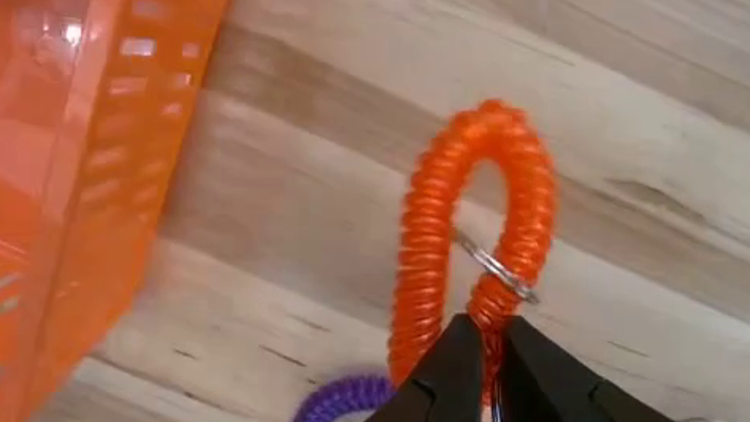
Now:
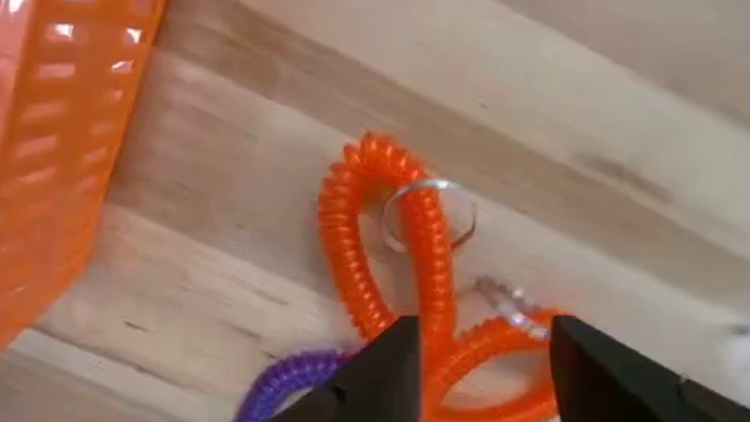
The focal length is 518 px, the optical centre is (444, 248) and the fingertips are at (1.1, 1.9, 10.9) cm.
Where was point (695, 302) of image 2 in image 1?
[736, 324]
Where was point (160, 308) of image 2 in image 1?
[208, 336]
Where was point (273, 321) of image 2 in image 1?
[314, 348]
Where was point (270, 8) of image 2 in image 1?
[310, 46]
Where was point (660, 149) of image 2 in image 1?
[695, 172]
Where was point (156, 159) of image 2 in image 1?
[202, 192]
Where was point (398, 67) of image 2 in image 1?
[435, 99]
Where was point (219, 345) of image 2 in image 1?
[263, 371]
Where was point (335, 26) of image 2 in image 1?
[373, 61]
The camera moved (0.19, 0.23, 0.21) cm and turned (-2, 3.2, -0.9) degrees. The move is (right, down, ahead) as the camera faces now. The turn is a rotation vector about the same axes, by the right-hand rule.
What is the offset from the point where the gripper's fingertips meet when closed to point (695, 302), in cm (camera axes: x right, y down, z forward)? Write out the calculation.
Same point in image 1: (736, 324)
Lens distortion: small
Corrected for the turn = (736, 324) rotated by (2, -3.2, 0.9) degrees = (697, 308)
Shift in y = 308 - 302 = 6 px, too small to triangulate
Depth ~ 14.7 cm
Right of the camera = (x - centre x) * depth / focal length = (695 - 444) * 14.7 / 518 = 7.1 cm
Down from the camera = (y - centre y) * depth / focal length = (302 - 248) * 14.7 / 518 = 1.5 cm
From the fingertips = (right, down, depth) - fingertips = (7.1, 1.5, 14.7) - (1.1, 1.9, 10.9) = (6.0, -0.4, 3.8) cm
Is that point where the fingertips would close? no
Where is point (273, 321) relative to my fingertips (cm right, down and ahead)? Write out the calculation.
Same point in image 1: (314, 348)
Lens distortion: small
Corrected for the turn = (314, 348) rotated by (2, -3.2, 0.9) degrees = (282, 328)
Shift in x = 282 - 273 = 9 px, too small to triangulate
Depth ~ 14.8 cm
Right of the camera = (x - centre x) * depth / focal length = (273 - 444) * 14.8 / 518 = -4.9 cm
Down from the camera = (y - centre y) * depth / focal length = (321 - 248) * 14.8 / 518 = 2.1 cm
From the fingertips = (right, down, depth) - fingertips = (-4.9, 2.1, 14.8) - (1.1, 1.9, 10.9) = (-6.0, 0.2, 3.9) cm
Is that point where the fingertips would close? no
